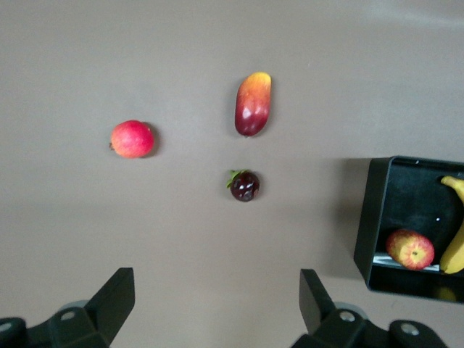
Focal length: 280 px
Looking through the camera, the small dark purple fruit at x=243, y=181 is about 53.6 cm away.
Relative to where the jaws point in the wrist view, the small dark purple fruit at x=243, y=181 is 2.1 cm up.
Aligning the TCP with the small dark purple fruit at x=243, y=181 requires a shift to the right.
